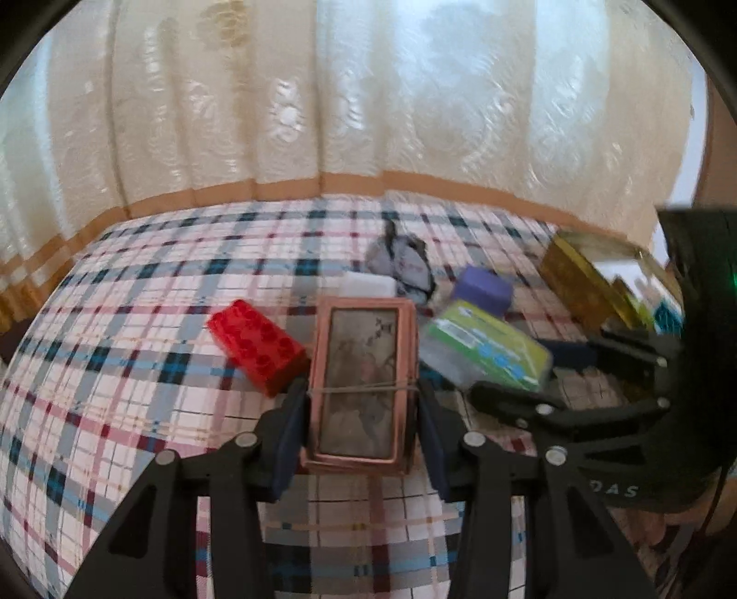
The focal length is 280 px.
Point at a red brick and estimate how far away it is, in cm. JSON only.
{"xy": [256, 341], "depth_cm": 15.0}
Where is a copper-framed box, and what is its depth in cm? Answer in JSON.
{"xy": [362, 383], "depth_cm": 10.6}
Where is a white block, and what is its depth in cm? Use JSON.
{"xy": [369, 284], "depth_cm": 18.6}
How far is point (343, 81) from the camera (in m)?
0.229
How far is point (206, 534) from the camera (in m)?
0.086
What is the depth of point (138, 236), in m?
0.276
